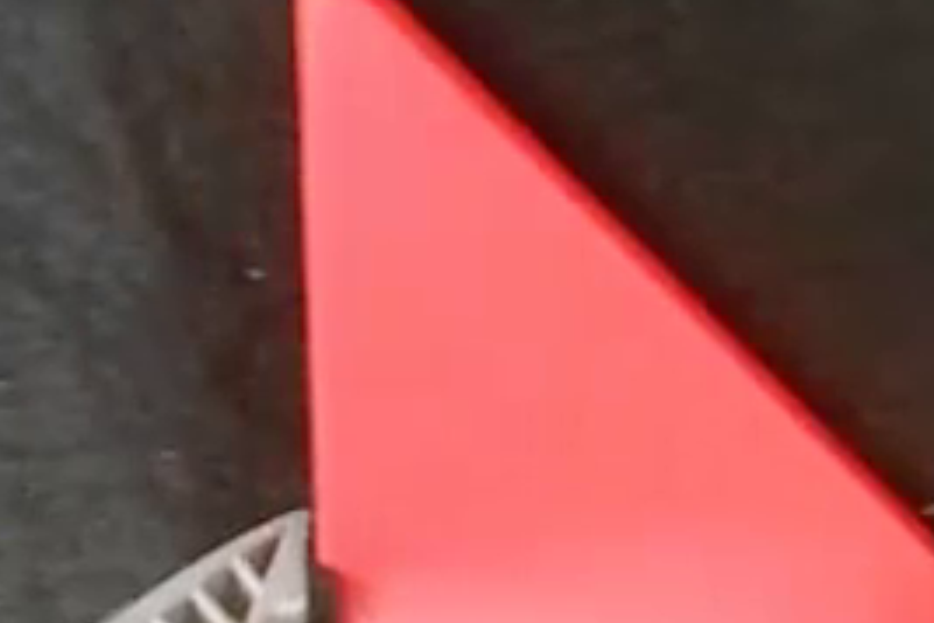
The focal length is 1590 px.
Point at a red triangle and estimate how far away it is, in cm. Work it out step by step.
Location: (645, 621)
Edge pixels: (320, 550), (917, 525)
Size in the image = sqrt((917 - 320)**2 + (550 - 525)**2) = 598 px
Physical size ~ 4.2 cm
Distance = focal length * physical size / size in the image = 1590 * 4.2 / 598 = 11.2 cm
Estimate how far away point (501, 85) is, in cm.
10.2
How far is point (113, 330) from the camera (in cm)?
10.8
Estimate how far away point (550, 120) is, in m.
0.103
